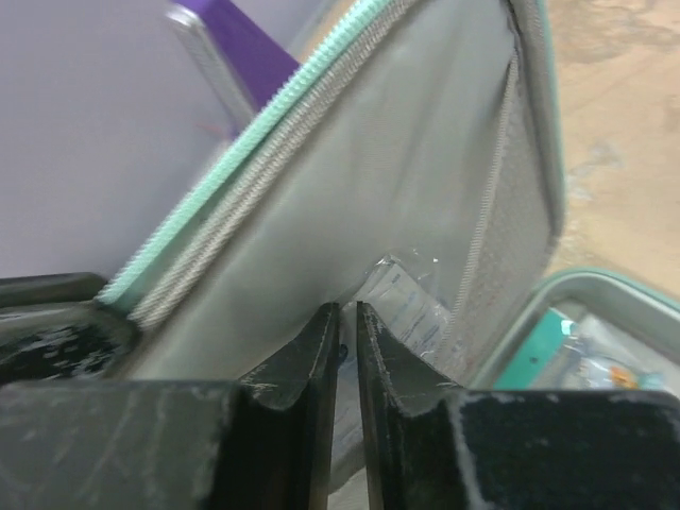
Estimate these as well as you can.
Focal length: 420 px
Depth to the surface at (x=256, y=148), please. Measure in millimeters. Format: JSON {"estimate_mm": 84}
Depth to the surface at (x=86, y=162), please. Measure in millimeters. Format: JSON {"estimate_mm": 443}
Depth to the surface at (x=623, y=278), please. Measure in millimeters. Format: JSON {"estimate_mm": 244}
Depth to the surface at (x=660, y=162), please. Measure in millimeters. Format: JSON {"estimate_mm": 338}
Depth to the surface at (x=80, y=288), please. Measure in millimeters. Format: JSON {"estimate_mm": 85}
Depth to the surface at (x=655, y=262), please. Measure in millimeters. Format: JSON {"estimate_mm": 322}
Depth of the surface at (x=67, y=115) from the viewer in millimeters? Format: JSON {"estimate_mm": 407}
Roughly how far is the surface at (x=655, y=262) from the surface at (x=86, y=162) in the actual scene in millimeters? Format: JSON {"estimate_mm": 544}
